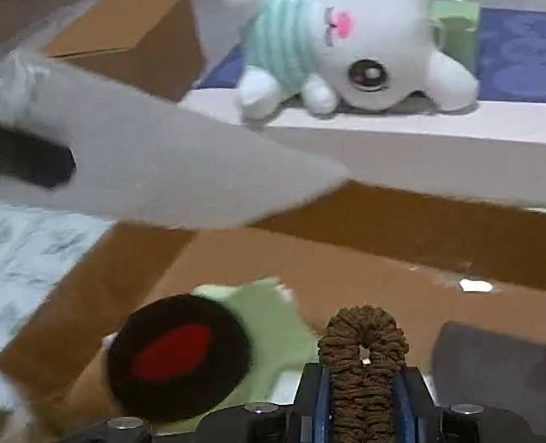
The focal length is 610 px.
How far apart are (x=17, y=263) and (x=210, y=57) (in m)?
0.362

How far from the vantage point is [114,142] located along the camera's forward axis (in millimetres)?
231

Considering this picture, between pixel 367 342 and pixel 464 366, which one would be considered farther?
pixel 464 366

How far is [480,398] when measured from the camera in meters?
0.275

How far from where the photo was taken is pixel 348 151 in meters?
0.463

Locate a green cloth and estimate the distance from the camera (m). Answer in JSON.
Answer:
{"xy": [263, 315], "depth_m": 0.349}

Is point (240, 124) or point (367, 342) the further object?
point (240, 124)

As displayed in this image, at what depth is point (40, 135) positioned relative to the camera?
0.688 ft

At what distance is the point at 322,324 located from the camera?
383 mm

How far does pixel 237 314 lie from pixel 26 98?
180 millimetres

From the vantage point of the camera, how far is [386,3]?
419mm

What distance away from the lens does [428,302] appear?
38.0cm

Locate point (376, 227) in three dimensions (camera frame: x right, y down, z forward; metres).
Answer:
(0.067, 0.004, 0.403)

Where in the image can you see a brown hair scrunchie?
(363, 373)

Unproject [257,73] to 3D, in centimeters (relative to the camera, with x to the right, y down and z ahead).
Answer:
(-1.3, -11.5, 47.9)

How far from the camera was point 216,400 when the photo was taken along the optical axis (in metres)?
0.327

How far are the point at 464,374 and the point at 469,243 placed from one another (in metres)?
0.104

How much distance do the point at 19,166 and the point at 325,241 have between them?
0.264m

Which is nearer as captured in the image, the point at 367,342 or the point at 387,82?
the point at 367,342
